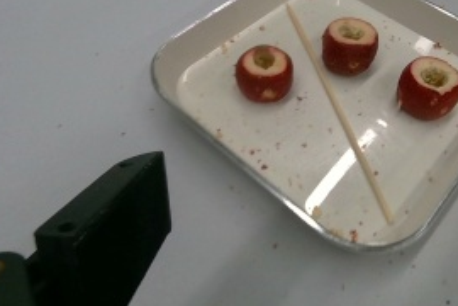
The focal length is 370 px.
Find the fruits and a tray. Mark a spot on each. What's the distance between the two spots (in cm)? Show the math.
Fruits: pixel (263, 72), depth ≈ 17.6 cm
Tray: pixel (165, 58), depth ≈ 18.6 cm
Offset across the image ≈ 5.1 cm
Depth offset = 18.6 - 17.6 = 1.0 cm
Distance = √(offset across the image² + depth offset²) = √(5.1² + 1.0²) = 5.2 cm
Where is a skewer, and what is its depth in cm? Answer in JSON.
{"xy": [338, 113], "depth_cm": 18.7}
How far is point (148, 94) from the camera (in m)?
0.193
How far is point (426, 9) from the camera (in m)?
0.214
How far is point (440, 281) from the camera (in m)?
0.148
